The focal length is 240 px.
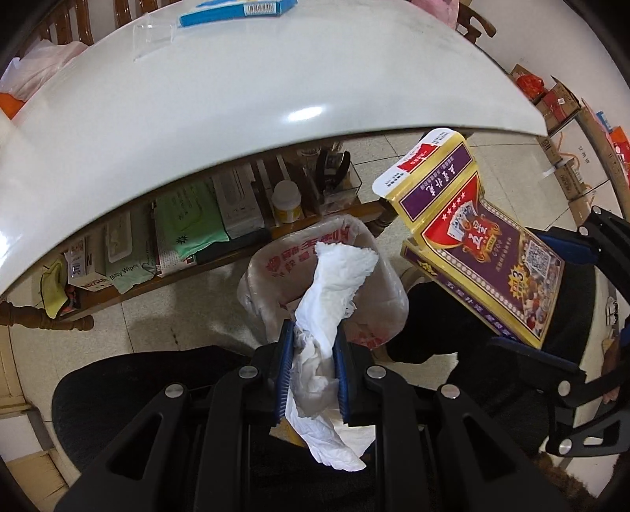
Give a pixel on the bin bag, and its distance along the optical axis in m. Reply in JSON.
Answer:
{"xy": [388, 291], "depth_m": 0.393}

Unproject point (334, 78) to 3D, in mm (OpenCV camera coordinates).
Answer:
(13, -109, 110)

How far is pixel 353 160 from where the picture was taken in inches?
27.68

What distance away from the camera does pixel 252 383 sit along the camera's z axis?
0.071m

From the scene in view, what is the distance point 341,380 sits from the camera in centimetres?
7.6

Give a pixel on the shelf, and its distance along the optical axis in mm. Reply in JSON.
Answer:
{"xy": [136, 291], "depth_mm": 396}

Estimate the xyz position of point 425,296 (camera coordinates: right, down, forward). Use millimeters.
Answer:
(215, 59, 419)

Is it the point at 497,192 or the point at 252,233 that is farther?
the point at 497,192

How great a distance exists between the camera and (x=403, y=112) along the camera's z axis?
0.112 m

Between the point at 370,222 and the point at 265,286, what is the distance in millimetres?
304

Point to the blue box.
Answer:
(236,7)

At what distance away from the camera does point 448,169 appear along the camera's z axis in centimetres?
9.3

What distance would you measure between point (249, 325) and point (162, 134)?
1.737ft

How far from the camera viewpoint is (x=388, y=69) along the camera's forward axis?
118 mm

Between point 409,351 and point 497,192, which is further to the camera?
point 497,192

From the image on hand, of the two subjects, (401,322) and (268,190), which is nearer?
(401,322)

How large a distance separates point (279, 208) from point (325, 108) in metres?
0.297

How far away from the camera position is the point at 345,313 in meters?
0.104

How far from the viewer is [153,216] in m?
0.399

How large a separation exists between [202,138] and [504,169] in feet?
4.110
